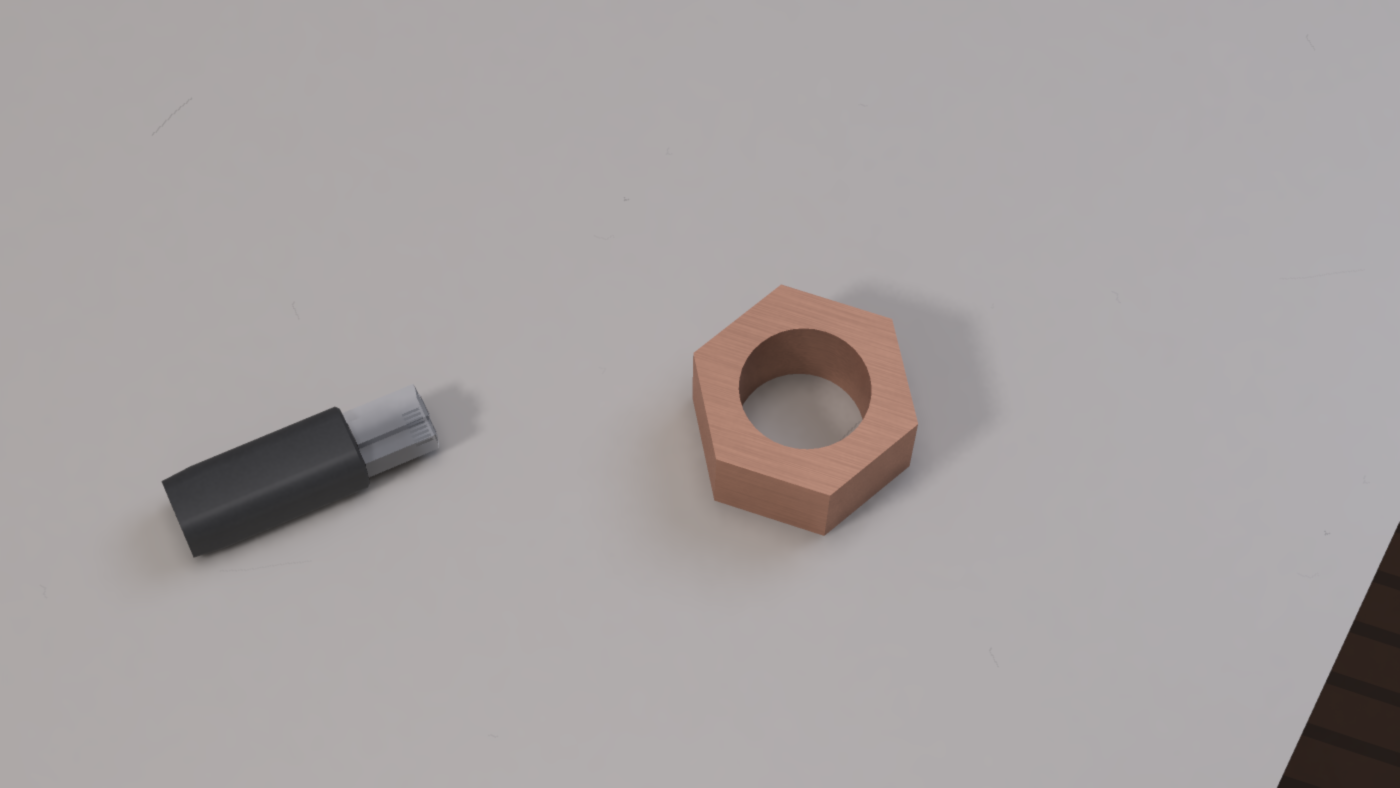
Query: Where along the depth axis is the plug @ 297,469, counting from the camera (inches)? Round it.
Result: Approximately 21 inches.
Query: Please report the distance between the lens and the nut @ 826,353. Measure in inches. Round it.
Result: Approximately 21 inches.
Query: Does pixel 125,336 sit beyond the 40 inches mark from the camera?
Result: No.
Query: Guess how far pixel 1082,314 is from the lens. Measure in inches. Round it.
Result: Approximately 22 inches.
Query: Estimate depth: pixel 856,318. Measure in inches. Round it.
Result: Approximately 21 inches.
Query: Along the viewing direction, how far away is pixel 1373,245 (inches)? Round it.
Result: Approximately 22 inches.
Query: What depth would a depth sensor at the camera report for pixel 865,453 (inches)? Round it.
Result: Approximately 21 inches.
